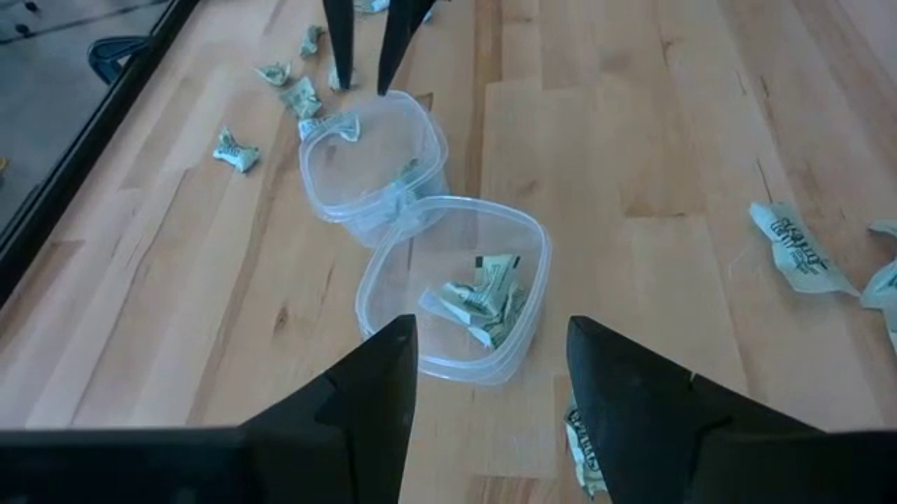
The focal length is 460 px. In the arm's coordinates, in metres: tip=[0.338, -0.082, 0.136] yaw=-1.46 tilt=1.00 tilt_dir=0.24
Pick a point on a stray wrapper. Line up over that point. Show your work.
Stray wrapper: at (808, 268)
Spot straight below the gripper: (530, 458)
Gap right in the picture ≈ 0.140 m
Gap up in the picture ≈ 0.073 m
Picture right, in the arm's axes = (cos(yaw), sin(yaw)) = (cos(-1.46), sin(-1.46)) = (0.111, -0.994)
Picture up, in the arm's axes = (-sin(yaw), cos(yaw)) = (0.994, 0.111)
Move = gap right × picture right + gap up × picture up = 0.140 × (0.111, -0.994) + 0.073 × (0.994, 0.111) = (0.088, -0.131) m
Goal = tip + move = (0.338, -0.082) + (0.088, -0.131) = (0.426, -0.213) m
Distance to move = √(0.088² + (-0.131)²) = 0.158 m
Lined up before the move (within 0.02 m)? 0.158 ≥ 0.02, so no
